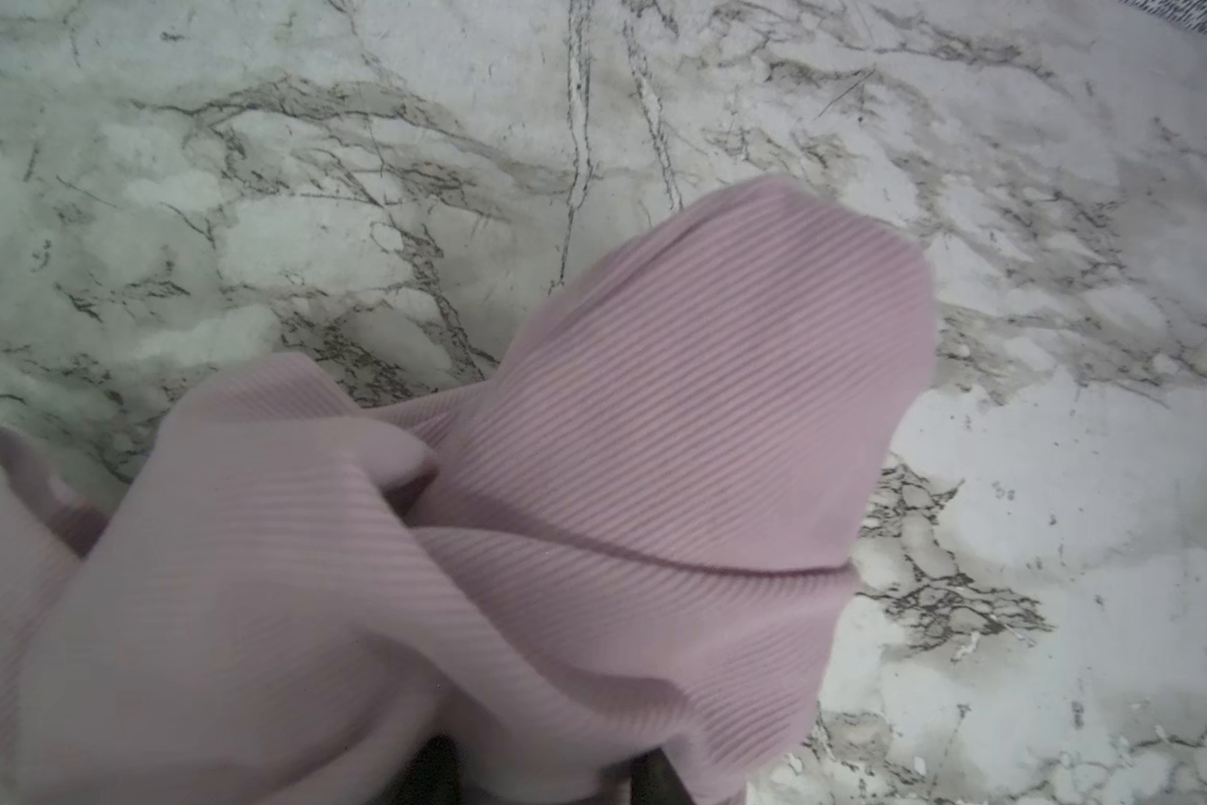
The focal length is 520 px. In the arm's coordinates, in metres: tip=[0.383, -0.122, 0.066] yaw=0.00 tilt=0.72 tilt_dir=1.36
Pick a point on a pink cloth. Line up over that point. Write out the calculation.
Pink cloth: at (534, 493)
Spot straight below the gripper: (493, 710)
Offset right in the image ≈ -0.002 m
Offset up in the image ≈ 0.044 m
Image right, in the arm's axes = (cos(yaw), sin(yaw)) = (cos(0.00), sin(0.00)) = (1.000, 0.000)
Image up, in the arm's axes = (-sin(yaw), cos(yaw)) = (0.000, 1.000)
Move = offset right * image right + offset up * image up = -0.002 * (1.000, 0.000) + 0.044 * (0.000, 1.000) = (-0.002, 0.044) m
Goal = tip + move = (0.383, -0.122) + (-0.002, 0.044) = (0.381, -0.078) m
Distance to move = sqrt((-0.002)^2 + 0.044^2) = 0.044 m
Lined up before the move (within 0.02 m)? 0.044 >= 0.02, so no
